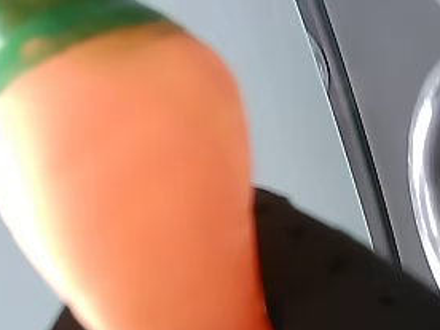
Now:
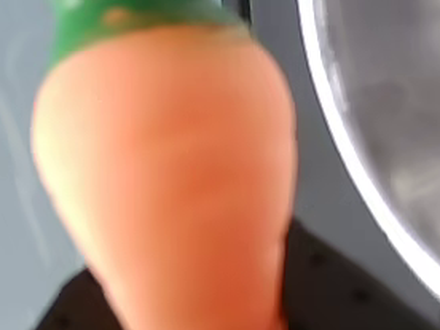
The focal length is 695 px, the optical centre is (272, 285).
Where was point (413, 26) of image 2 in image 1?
out of view
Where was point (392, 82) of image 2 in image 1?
out of view
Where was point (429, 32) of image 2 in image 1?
out of view
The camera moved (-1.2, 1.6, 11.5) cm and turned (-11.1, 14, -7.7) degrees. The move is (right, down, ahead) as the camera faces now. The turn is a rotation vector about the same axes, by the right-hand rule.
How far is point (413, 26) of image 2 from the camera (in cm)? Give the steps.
Same point in image 1: out of view, so can't triangulate
Estimated depth ≈ 26.6 cm
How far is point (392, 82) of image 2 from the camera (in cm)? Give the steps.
Same point in image 1: out of view, so can't triangulate
Estimated depth ≈ 27.0 cm
